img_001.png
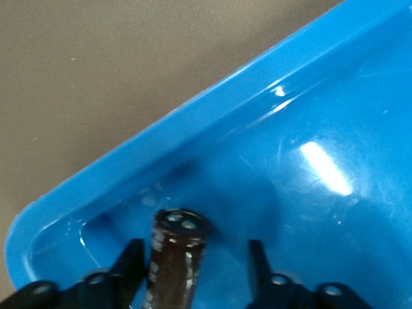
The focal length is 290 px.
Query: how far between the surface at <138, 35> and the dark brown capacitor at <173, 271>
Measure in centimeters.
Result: roughly 11.5 cm
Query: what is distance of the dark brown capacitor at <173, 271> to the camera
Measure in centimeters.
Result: roughly 12.8 cm
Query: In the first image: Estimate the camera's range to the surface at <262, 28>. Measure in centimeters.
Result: roughly 13.6 cm
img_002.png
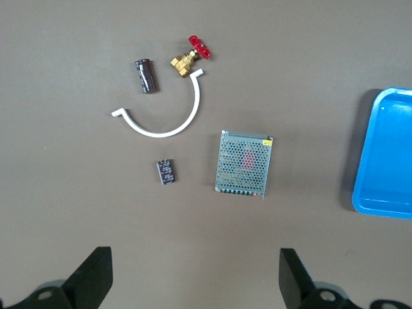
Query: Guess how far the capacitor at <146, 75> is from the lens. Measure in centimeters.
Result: roughly 54.7 cm
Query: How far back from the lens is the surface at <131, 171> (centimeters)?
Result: roughly 61.1 cm
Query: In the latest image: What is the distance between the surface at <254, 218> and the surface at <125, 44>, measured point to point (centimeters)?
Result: roughly 45.1 cm
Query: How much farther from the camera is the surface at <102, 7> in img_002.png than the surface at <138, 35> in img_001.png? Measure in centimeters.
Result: 40.7 cm
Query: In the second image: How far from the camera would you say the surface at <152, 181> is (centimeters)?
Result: roughly 61.4 cm
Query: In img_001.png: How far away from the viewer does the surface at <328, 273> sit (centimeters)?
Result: roughly 15.7 cm
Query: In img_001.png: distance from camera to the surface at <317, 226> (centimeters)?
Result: roughly 15.2 cm
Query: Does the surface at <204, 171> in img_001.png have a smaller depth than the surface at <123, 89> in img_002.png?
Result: yes
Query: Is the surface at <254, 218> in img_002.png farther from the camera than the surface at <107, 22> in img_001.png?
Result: yes
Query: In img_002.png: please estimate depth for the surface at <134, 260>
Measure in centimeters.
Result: roughly 64.9 cm
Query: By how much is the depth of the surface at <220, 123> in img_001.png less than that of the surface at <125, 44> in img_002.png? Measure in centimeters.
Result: 44.4 cm
